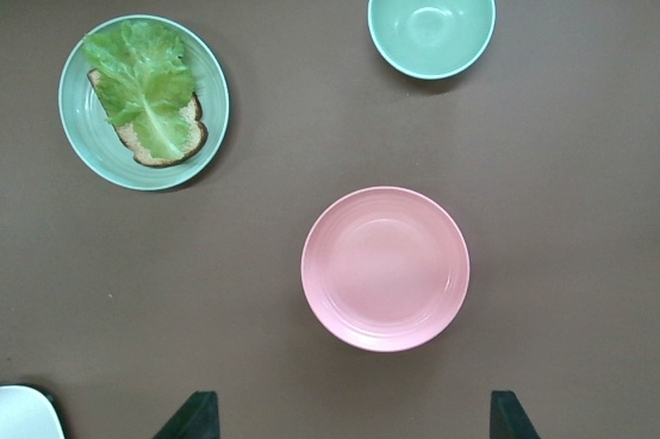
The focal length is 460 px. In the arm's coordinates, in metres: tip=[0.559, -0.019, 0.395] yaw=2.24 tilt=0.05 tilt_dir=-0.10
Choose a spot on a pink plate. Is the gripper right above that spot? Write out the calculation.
Pink plate: at (385, 257)
Where the gripper would land: (387, 238)
Offset right in the image ≈ -0.002 m
Offset up in the image ≈ -0.024 m
Image right, in the arm's axes = (cos(yaw), sin(yaw)) = (cos(2.24), sin(2.24)) = (-0.620, 0.784)
Image up, in the arm's axes = (-sin(yaw), cos(yaw)) = (-0.784, -0.620)
Move = offset right * image right + offset up * image up = -0.002 * (-0.620, 0.784) + (-0.024) * (-0.784, -0.620) = (0.020, 0.013) m
Goal = tip + move = (0.559, -0.019) + (0.020, 0.013) = (0.579, -0.006) m
Length of the move = sqrt(0.020^2 + 0.013^2) = 0.024 m
Lined up (within 0.02 m)? 0.024 >= 0.02, so no
